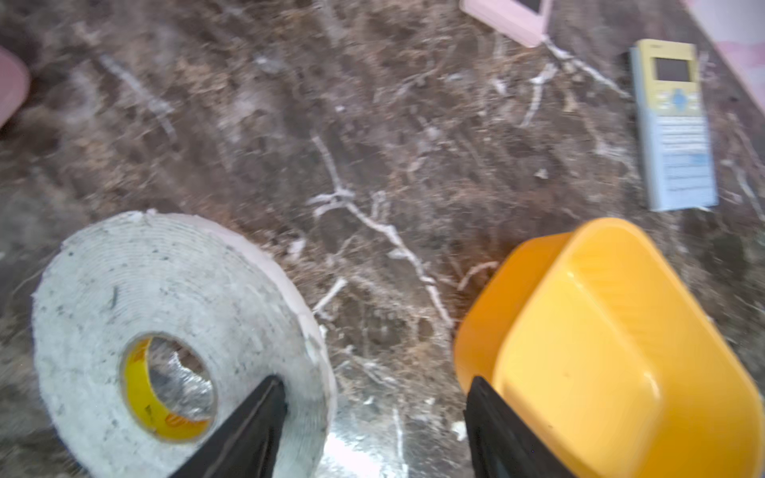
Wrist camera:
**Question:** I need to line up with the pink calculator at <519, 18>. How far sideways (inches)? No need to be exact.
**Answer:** That's 5 in right.

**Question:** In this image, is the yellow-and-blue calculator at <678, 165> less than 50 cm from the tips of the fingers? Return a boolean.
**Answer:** true

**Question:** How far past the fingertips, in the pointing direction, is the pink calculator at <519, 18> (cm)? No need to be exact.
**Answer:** That'd be 22 cm.

